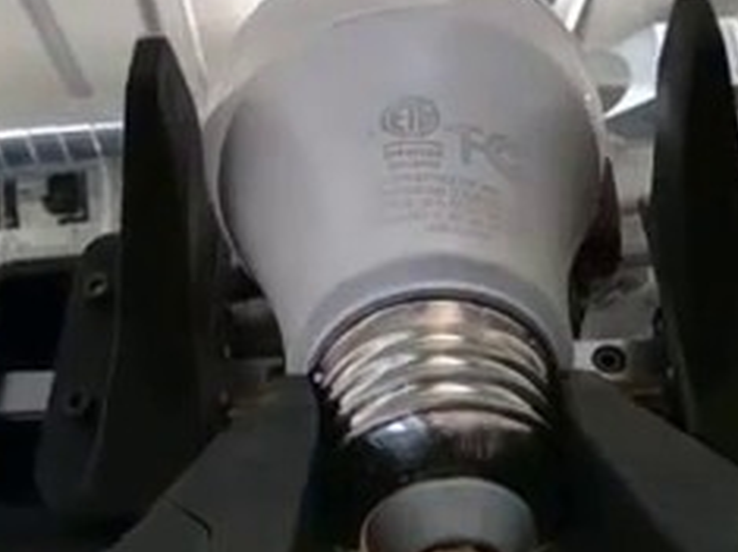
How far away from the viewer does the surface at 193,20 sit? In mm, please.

3548 mm

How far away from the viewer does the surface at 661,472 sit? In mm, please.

82 mm

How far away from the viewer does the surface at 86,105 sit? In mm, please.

3762 mm

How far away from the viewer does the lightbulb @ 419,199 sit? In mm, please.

117 mm

